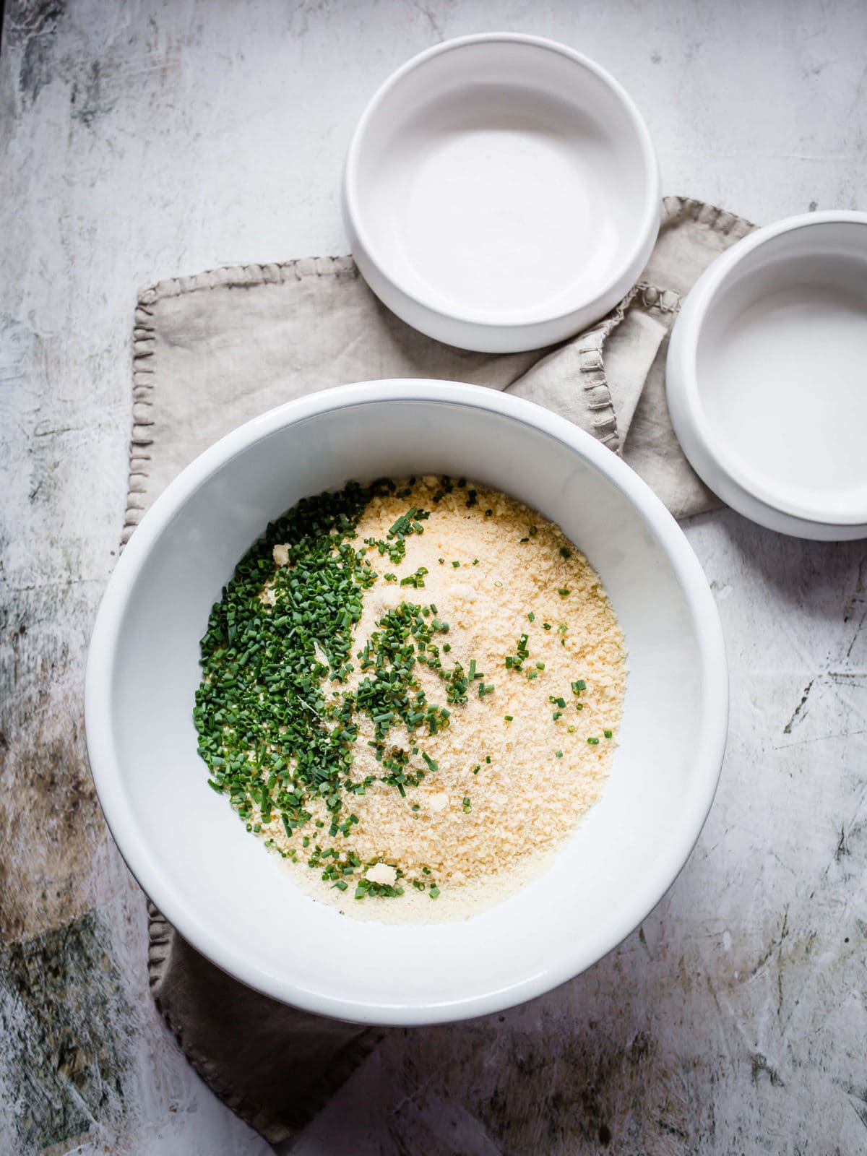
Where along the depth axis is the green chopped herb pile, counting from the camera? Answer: 41.8 centimeters
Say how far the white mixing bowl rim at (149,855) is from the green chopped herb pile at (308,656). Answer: 9.2 centimeters
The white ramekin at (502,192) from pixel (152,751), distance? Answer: 28.5 centimeters
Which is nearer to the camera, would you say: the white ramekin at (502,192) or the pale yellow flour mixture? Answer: The pale yellow flour mixture
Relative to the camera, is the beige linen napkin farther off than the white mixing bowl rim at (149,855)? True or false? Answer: True
